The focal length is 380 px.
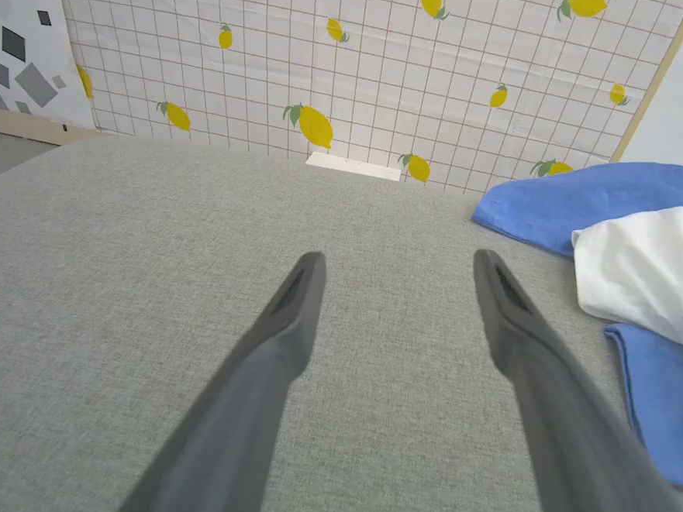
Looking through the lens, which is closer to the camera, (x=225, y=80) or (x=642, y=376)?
(x=642, y=376)

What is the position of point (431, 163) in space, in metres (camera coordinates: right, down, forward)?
(0.215, -0.225, 0.890)

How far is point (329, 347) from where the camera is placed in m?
0.217

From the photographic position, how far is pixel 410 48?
75.0 cm

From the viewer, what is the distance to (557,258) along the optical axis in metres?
0.308

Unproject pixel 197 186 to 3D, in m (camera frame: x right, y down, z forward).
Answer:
(-0.126, -0.062, 0.348)

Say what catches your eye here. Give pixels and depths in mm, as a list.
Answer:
- lemon-patterned grid panel (371,72): 796 mm

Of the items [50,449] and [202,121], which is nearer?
[50,449]

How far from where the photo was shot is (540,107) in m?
0.755

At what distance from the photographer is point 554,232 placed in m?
0.323

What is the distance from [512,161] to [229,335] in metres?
0.815

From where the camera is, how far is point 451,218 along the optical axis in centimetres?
34.4

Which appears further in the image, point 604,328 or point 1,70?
point 1,70

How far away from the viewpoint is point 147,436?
6.88 inches

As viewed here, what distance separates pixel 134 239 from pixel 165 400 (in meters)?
0.135

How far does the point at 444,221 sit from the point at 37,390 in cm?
29.2

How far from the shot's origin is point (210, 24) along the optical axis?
2.663 ft

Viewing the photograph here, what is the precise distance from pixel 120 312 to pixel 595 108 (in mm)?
896
